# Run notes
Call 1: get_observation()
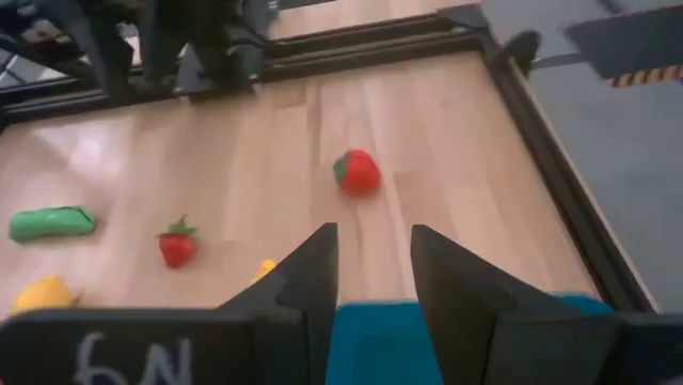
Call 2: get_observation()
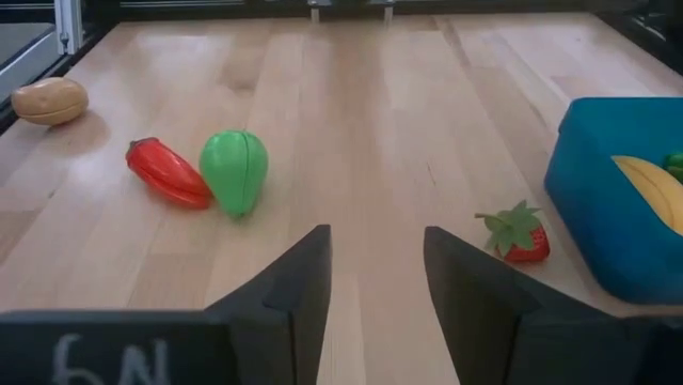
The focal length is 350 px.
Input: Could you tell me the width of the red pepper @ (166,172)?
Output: ~3.3 centimetres
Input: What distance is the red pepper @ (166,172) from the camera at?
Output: ~26.1 centimetres
